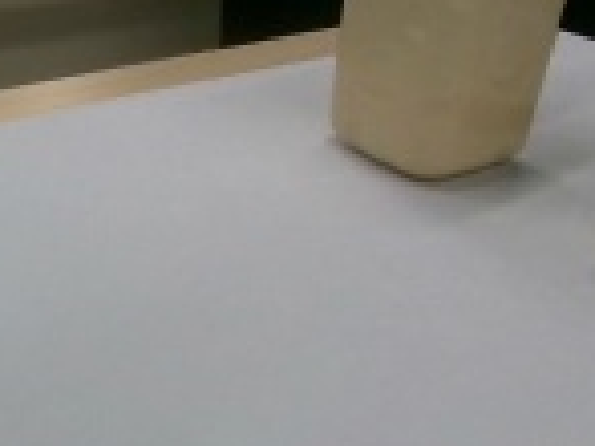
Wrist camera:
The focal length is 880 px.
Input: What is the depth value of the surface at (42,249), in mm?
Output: approximately 348 millimetres
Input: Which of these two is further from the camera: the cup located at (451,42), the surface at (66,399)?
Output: the cup located at (451,42)
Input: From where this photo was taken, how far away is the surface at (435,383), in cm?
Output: approximately 30.3 centimetres
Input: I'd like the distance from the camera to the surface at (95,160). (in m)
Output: approximately 0.429 metres
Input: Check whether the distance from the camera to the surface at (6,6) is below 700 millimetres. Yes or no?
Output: no
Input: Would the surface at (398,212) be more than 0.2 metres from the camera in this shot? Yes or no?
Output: yes
